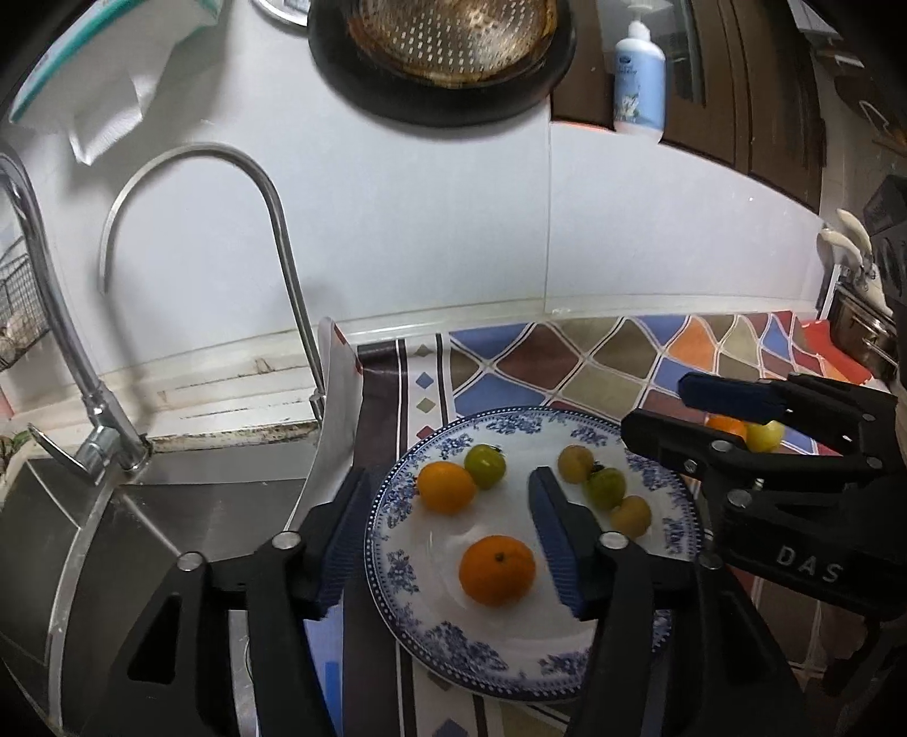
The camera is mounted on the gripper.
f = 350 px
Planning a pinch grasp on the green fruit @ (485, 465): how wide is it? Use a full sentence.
In reality, the green fruit @ (485, 465) is 2.4 centimeters wide.

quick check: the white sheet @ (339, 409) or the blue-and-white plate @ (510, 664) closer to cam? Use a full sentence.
Comparing the white sheet @ (339, 409) and the blue-and-white plate @ (510, 664), the smaller distance from the camera belongs to the blue-and-white plate.

